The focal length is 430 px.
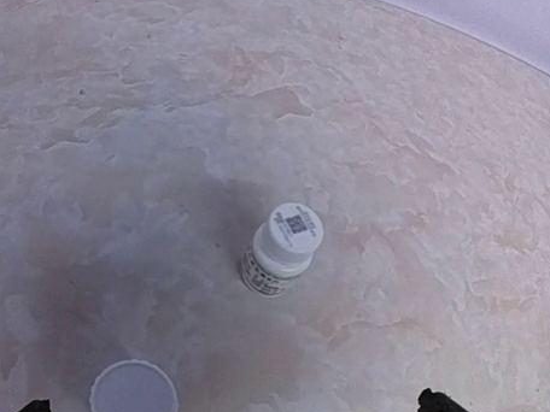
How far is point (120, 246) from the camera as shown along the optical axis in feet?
0.680

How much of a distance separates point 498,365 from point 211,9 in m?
0.344

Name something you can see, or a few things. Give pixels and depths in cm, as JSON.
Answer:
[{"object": "beige marble-patterned desk", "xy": [86, 107], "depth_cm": 24.2}]

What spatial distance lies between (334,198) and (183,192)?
3.66 inches

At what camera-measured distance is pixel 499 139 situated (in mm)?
363

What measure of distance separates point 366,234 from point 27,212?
0.645 ft

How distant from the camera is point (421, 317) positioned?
24.2cm

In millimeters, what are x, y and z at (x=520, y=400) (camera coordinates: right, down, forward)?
(168, 128, 234)

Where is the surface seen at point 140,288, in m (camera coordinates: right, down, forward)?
(-0.066, 0.041, 0.200)

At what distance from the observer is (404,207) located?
28.0 cm

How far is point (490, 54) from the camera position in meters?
0.449

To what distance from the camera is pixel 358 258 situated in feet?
0.815

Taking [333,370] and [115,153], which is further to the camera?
[115,153]

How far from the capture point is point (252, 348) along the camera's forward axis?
20.3 centimetres

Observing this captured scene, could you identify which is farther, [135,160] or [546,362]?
[546,362]

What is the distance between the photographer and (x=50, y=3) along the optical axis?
0.923 ft

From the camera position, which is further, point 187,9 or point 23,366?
point 187,9
